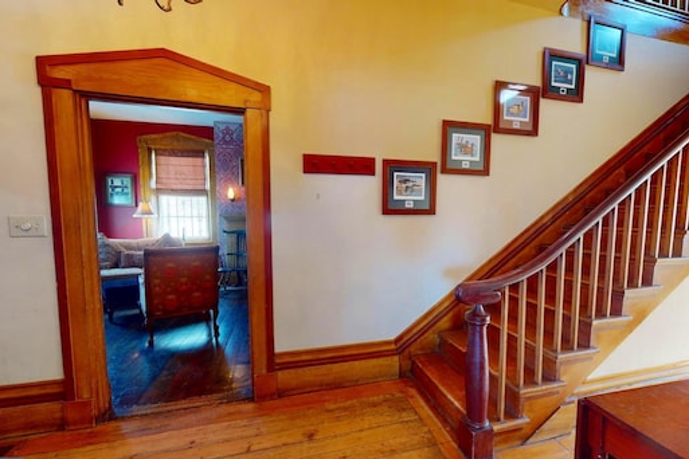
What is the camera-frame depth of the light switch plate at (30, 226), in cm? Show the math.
Opposite edges: (8, 226), (47, 226)
Physical size across the view ≈ 21.2 cm
Size in the image = 47 − 8 = 39 px
Focal length ≈ 340 px
Depth = focal length × physical size ÷ size in the image = 340 × 21.2 ÷ 39 = 184.8 cm
